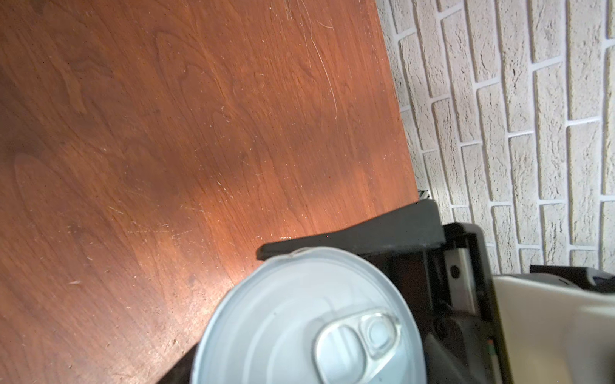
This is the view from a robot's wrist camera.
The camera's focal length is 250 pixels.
Query: Which object lies further away from the lens, the upright can at [305, 344] or the spot at pixel [241, 196]?
Result: The spot at pixel [241, 196].
Query: In the actual world, the spot at pixel [102, 73] is how far from the upright can at [305, 344]?
Result: Around 9.7 inches.
Query: Which object has the greater depth, the spot at pixel [385, 78] or the spot at pixel [316, 74]?
Result: The spot at pixel [385, 78].
Query: Can you tell if the spot at pixel [609, 95] is more than 10 inches away from the camera?
Result: Yes.
Query: Between the spot at pixel [609, 95] and the spot at pixel [385, 78], what's the distance?
Result: Around 15.0 inches.
